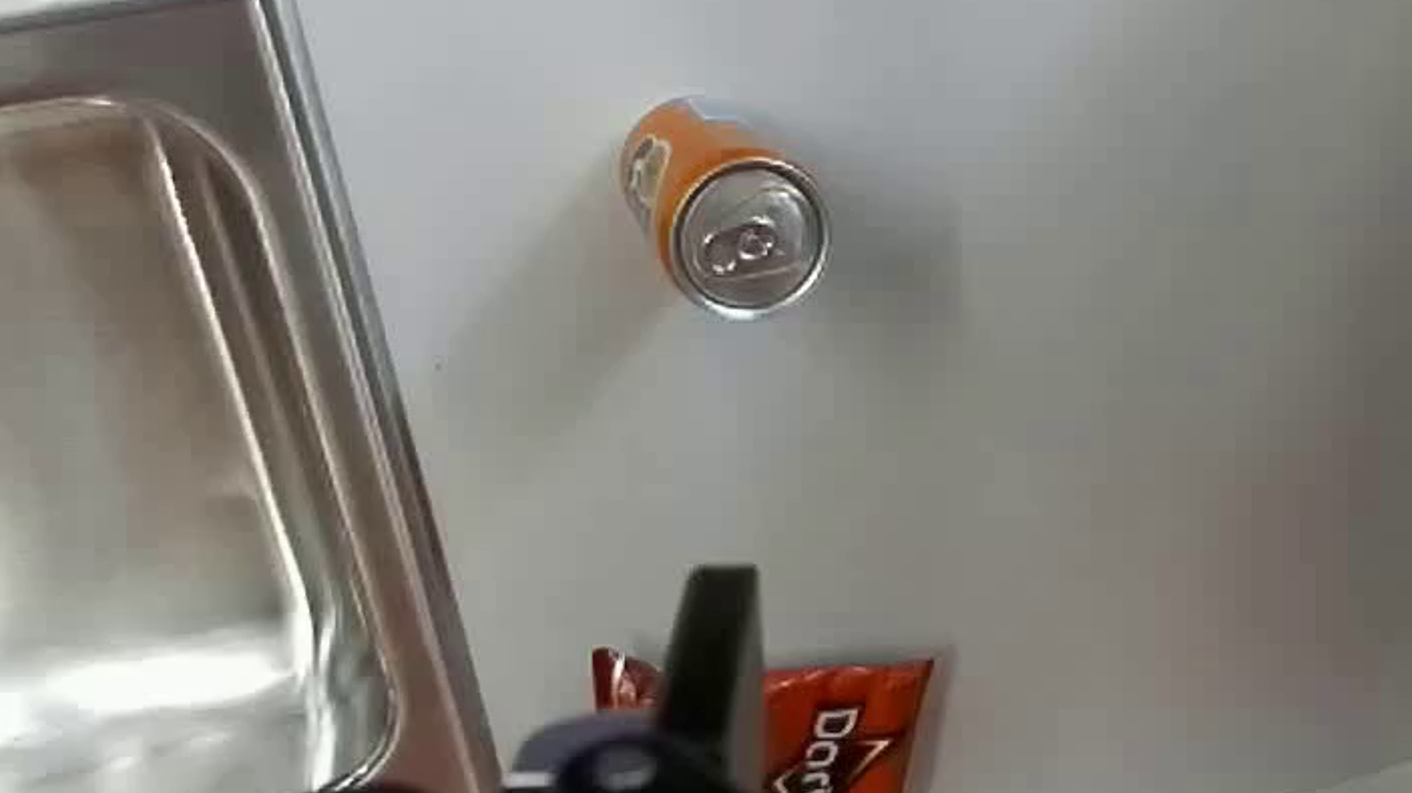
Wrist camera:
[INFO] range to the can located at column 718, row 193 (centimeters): 46.5
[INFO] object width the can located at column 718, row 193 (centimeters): 5.3
